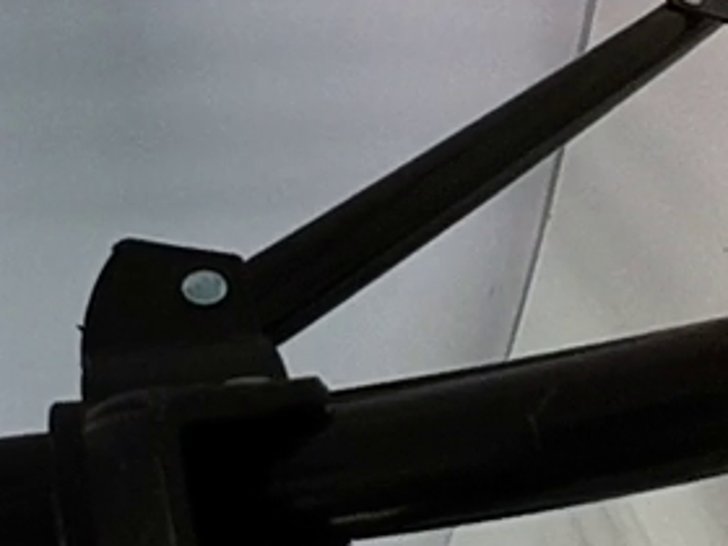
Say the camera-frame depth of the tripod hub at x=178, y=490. 74mm
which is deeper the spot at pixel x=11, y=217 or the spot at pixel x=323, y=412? the spot at pixel x=11, y=217
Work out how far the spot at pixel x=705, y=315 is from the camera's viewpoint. 436mm
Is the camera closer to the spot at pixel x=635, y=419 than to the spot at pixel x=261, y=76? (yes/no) yes
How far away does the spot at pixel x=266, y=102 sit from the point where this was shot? 508mm
